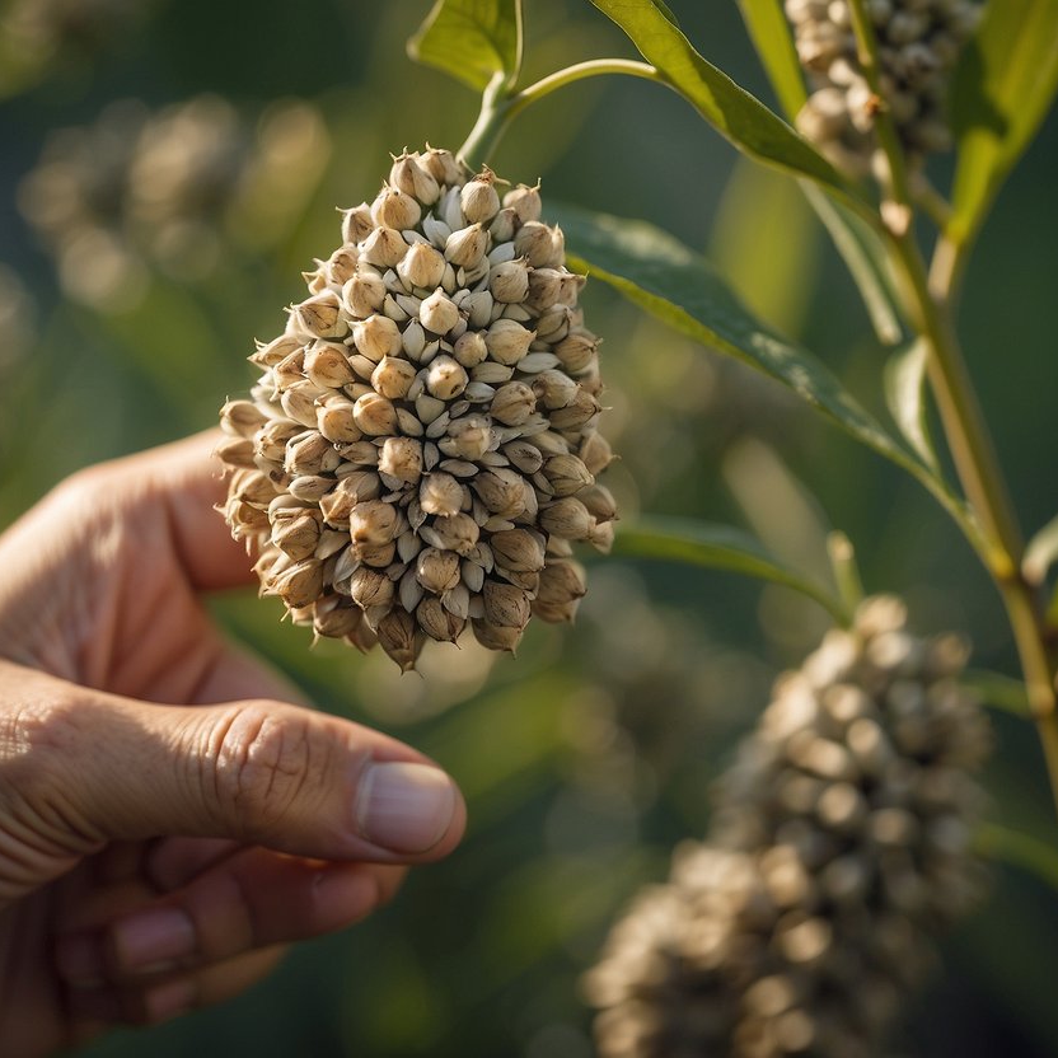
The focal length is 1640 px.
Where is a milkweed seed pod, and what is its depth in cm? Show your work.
Location: (426, 421)
Endpoints: (394, 658), (463, 167)
Apparent size = √((463 − 394)² + (658 − 167)²) = 496 px
Real size ≈ 7.0 cm
Depth = focal length × real size ÷ apparent size = 1640 × 7.0 ÷ 496 = 23.1 cm
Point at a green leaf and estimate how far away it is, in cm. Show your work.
Location: (724, 324)
Endpoints: (555, 207), (977, 530)
Apparent size = √((977 − 555)² + (530 − 207)²) = 531 px
Real size ≈ 8.2 cm
Depth = focal length × real size ÷ apparent size = 1640 × 8.2 ÷ 531 = 25.3 cm
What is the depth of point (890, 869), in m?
0.299
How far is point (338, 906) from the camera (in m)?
0.294
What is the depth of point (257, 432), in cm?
24.5
